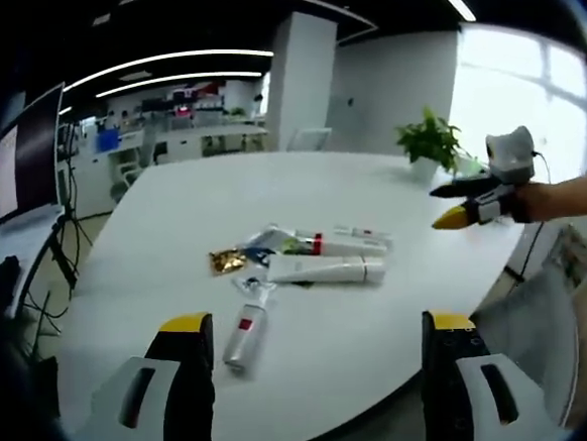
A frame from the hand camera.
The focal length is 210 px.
<question>Quick check: how far is the white table at (371, 319) from the gold packet at (227, 262)?</question>
<answer>Approx. 25.0 cm</answer>
<question>Tell me which of the white table at (371, 319) and the red label at (245, 325) is more distant from the lens.</question>
<answer>The white table</answer>
<question>How far away from the viewer does point (304, 298) sit?</question>
<answer>Approx. 30.0 cm</answer>
<question>How much distance separates the camera from the white tube at (326, 268)?</question>
<answer>Approx. 32.6 cm</answer>
<question>What's the front-to-back distance from the gold packet at (227, 262) to point (286, 134), relative to the camera?</question>
<answer>Approx. 239.2 cm</answer>
<question>Judge whether point (447, 281) lies more than 17 cm away from the camera. Reply YES or NO.</question>
<answer>YES</answer>
